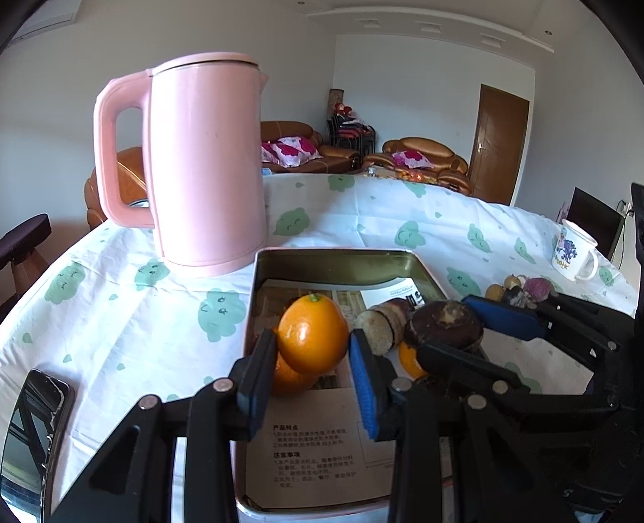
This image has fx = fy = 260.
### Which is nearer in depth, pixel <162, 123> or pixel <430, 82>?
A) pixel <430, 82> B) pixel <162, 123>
B) pixel <162, 123>

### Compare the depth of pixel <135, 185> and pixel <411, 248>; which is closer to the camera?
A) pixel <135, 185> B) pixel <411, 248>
B) pixel <411, 248>

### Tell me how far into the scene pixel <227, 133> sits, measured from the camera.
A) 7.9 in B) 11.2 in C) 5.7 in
A) 7.9 in

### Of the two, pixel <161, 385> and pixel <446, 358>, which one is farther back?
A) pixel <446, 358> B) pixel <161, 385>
B) pixel <161, 385>

